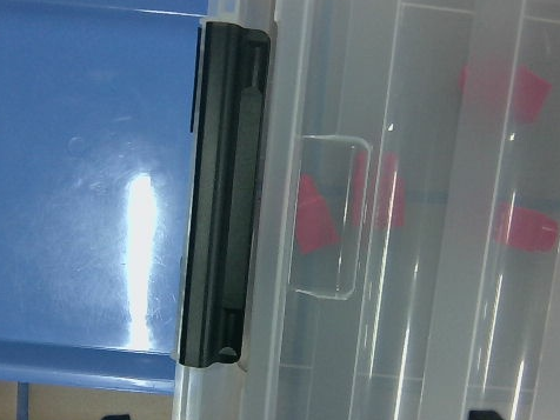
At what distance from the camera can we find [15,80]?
1.420 ft

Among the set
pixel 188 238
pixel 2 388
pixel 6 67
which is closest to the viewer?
pixel 188 238

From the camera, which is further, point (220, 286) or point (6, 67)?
point (6, 67)

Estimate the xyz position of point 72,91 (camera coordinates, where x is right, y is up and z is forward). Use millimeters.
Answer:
(-167, 96, 435)

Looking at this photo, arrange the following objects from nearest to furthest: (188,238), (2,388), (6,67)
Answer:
1. (188,238)
2. (6,67)
3. (2,388)

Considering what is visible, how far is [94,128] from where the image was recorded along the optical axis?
43.9 cm

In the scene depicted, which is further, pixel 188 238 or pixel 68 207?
pixel 68 207

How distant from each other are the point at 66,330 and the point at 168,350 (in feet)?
0.293

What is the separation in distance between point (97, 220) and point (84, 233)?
0.016 metres

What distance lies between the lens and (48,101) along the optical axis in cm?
43.5

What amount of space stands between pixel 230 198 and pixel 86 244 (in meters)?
0.222

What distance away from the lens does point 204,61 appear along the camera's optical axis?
0.268 m

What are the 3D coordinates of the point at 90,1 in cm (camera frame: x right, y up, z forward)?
(-14.8, 16.2, 42.3)

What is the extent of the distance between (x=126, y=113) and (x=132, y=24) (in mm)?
70

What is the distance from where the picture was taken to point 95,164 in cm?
44.2

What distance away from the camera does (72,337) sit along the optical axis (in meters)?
0.458

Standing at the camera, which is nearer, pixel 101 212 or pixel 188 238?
pixel 188 238

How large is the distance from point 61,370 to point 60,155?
177mm

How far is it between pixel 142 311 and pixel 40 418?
0.448 ft

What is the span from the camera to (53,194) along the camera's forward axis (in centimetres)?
44.3

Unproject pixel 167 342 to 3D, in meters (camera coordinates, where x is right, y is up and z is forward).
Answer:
(-0.097, -0.115, 0.462)

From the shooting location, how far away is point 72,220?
446 millimetres

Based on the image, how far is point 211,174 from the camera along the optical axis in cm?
27.3
